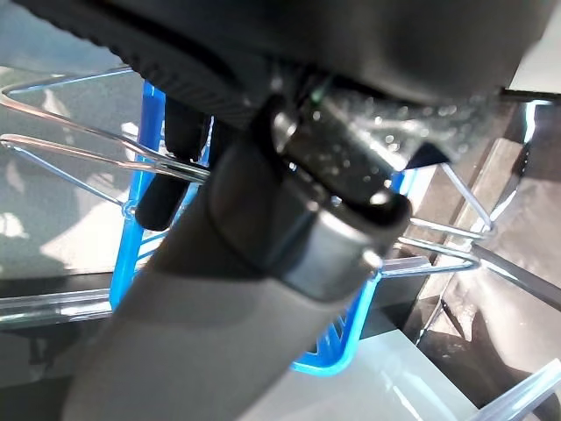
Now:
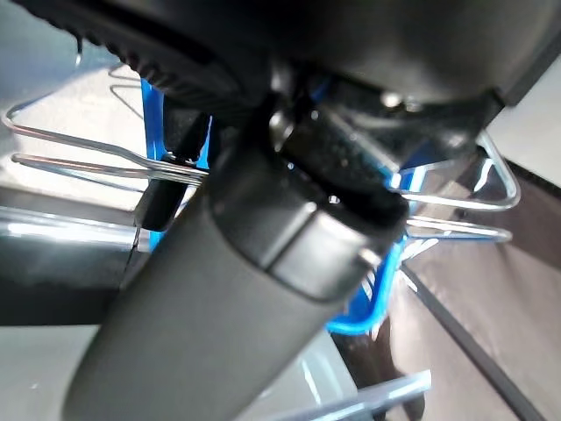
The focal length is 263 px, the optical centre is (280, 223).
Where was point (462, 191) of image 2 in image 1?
[513, 147]
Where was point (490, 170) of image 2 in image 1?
[535, 116]
